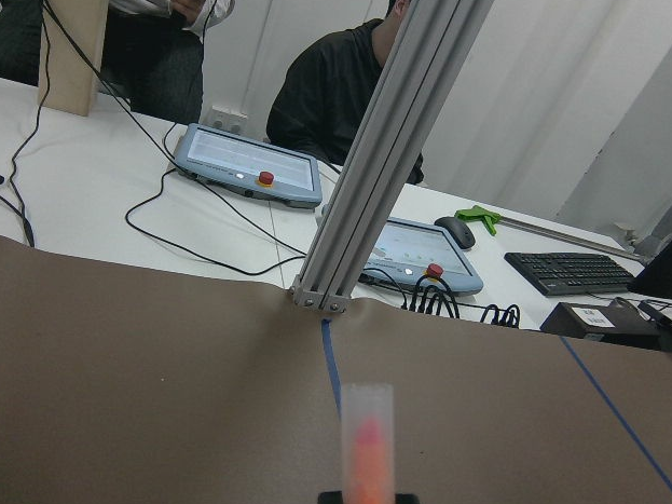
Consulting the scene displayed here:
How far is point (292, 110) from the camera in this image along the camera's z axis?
1.494 m

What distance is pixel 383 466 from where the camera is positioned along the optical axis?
14.6cm

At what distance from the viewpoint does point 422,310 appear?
0.798m

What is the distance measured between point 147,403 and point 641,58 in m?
2.327

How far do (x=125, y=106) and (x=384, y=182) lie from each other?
2.730ft

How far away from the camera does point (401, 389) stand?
543 mm

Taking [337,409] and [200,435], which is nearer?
[200,435]

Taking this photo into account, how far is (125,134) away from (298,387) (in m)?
0.761

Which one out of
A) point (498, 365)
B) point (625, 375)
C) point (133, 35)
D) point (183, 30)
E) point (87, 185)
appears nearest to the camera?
point (498, 365)

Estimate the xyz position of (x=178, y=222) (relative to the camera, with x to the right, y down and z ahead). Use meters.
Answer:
(-0.264, -0.049, 0.838)

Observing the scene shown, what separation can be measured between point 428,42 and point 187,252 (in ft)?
1.642

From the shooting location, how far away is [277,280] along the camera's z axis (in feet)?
2.651

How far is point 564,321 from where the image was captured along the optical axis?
0.935 meters

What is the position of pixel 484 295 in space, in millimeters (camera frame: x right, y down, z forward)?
(300, 87, 1011)

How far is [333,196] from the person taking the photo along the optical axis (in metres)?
0.534

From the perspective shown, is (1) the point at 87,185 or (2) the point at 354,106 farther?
(2) the point at 354,106

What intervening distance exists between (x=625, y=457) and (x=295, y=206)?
69.4 centimetres

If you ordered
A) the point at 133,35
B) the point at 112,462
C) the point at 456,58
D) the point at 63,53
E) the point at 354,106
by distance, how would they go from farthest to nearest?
the point at 354,106
the point at 133,35
the point at 63,53
the point at 456,58
the point at 112,462

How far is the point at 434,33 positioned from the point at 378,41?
115.8 centimetres

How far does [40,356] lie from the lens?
419 millimetres

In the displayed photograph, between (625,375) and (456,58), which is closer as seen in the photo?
(456,58)

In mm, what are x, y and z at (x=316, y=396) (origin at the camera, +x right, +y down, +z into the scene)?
(-19, 142, 492)

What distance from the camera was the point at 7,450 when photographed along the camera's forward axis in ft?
1.144
